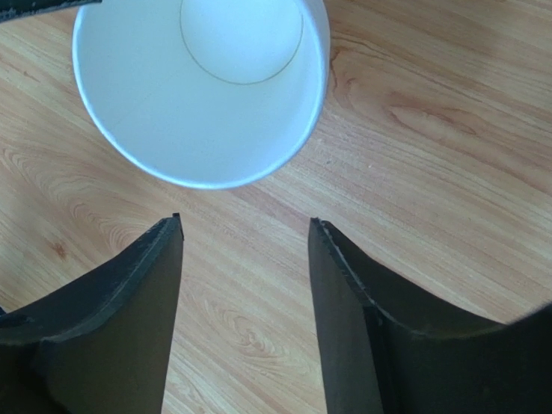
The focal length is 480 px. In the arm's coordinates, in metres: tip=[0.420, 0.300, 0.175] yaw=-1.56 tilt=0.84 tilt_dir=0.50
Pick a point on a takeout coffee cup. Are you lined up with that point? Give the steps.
Takeout coffee cup: at (203, 37)
Going straight down, the gripper lands at: (369, 162)
Offset right in the picture: about -0.050 m
Offset up in the picture: about 0.066 m
Picture right, in the arm's axes = (cos(yaw), sin(yaw)) = (cos(-1.56), sin(-1.56)) = (0.011, -1.000)
Picture up, in the arm's axes = (-sin(yaw), cos(yaw)) = (1.000, 0.011)
Move = offset right * picture right + offset up * picture up = -0.050 * (0.011, -1.000) + 0.066 * (1.000, 0.011) = (0.065, 0.051) m
New position = tip + move = (0.420, 0.300) + (0.065, 0.051) = (0.485, 0.351) m
Length of the move = sqrt(0.065^2 + 0.051^2) = 0.083 m
Lined up (within 0.02 m)? 0.083 >= 0.02, so no
